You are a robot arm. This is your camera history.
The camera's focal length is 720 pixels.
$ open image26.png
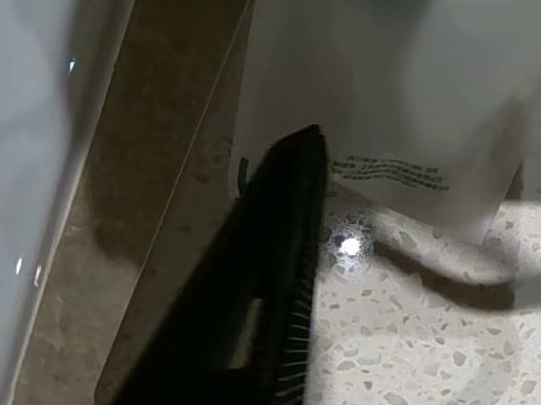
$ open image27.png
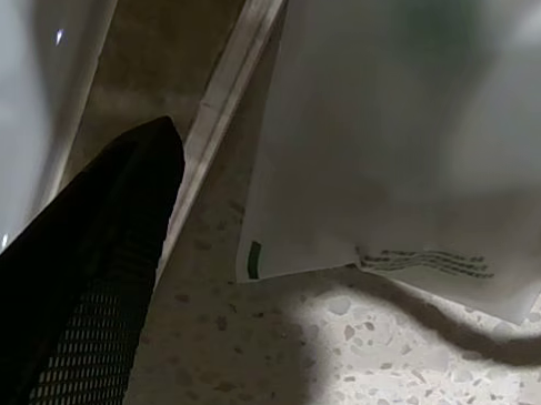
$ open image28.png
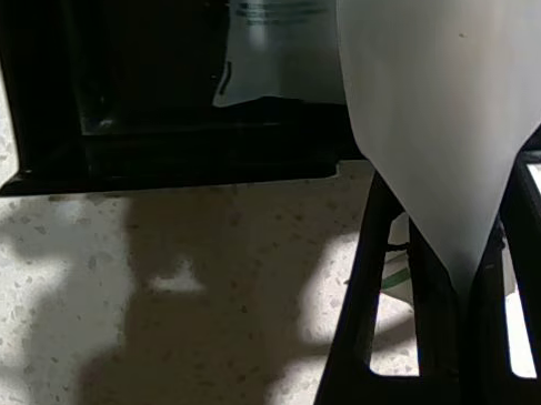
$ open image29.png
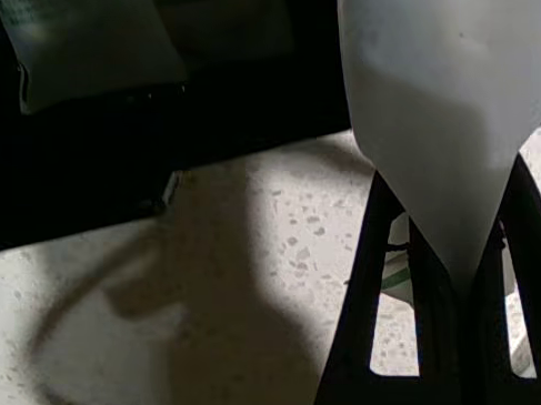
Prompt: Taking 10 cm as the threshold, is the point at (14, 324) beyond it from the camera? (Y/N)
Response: Y

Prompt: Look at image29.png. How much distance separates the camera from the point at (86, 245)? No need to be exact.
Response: ~24 cm

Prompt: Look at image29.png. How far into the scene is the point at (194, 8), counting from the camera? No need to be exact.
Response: ~18 cm

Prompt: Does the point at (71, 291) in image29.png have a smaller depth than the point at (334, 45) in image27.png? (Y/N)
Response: N

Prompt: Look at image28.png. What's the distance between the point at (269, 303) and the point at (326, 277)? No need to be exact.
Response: ~2 cm

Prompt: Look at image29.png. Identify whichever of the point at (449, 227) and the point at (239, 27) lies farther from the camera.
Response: the point at (239, 27)

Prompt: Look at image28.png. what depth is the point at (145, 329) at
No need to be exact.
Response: ~27 cm

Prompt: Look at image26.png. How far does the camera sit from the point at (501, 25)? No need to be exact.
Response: ~13 cm

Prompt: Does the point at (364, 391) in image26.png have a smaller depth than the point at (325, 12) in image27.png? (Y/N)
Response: N

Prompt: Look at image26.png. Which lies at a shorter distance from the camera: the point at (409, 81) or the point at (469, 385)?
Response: the point at (409, 81)

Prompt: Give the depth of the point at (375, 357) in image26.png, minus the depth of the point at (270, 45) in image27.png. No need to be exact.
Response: 6 cm

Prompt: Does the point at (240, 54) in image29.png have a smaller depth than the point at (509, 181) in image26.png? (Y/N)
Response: N

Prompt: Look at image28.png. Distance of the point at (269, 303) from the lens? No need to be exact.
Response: ~26 cm

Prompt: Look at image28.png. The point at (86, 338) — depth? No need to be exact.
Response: ~27 cm

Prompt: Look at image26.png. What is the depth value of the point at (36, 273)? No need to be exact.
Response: ~52 cm

